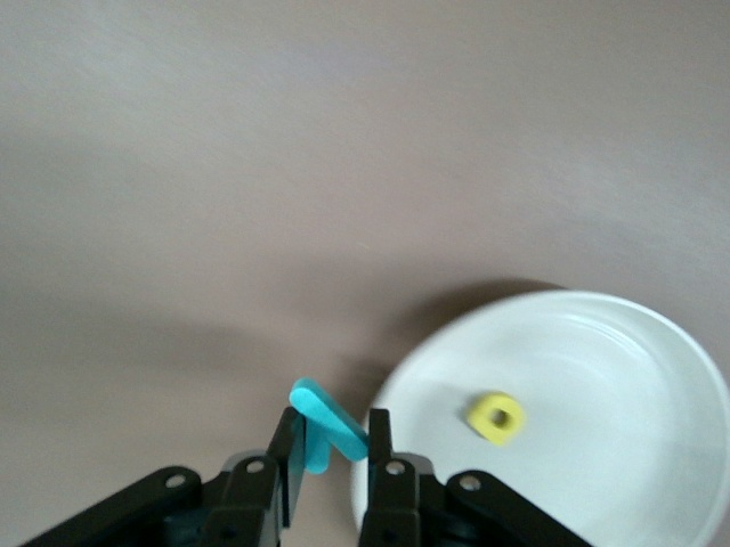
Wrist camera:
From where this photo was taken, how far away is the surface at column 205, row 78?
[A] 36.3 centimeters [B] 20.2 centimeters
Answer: B
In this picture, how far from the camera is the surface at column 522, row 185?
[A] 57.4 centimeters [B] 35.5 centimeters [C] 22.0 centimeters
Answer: C
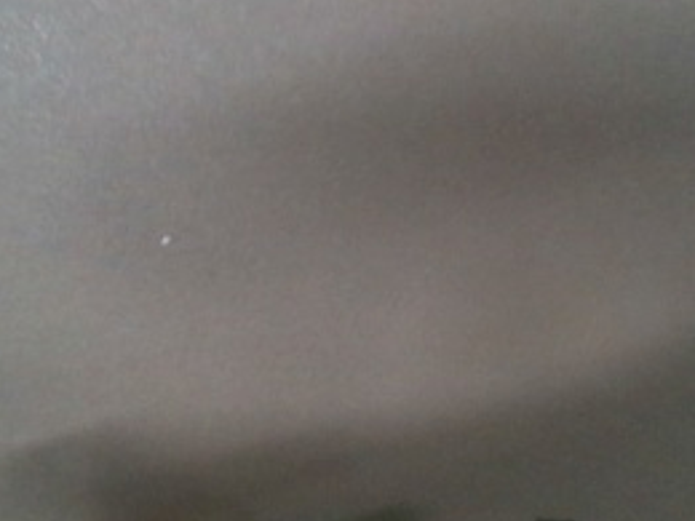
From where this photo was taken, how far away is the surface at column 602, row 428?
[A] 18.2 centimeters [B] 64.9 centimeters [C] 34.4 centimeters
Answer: A
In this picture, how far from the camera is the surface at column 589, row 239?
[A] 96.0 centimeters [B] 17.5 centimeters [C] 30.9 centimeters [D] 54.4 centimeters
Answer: B
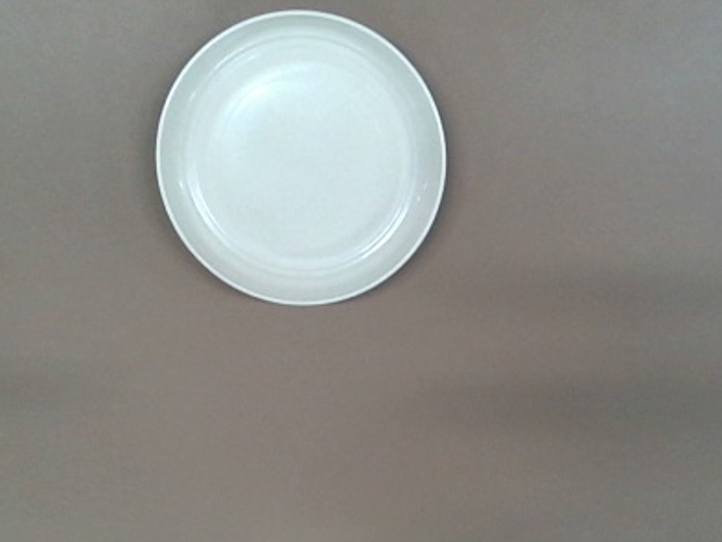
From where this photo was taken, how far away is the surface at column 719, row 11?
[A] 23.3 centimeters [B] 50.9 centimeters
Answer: B
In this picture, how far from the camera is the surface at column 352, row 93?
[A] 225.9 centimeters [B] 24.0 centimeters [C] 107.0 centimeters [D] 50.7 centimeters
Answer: D
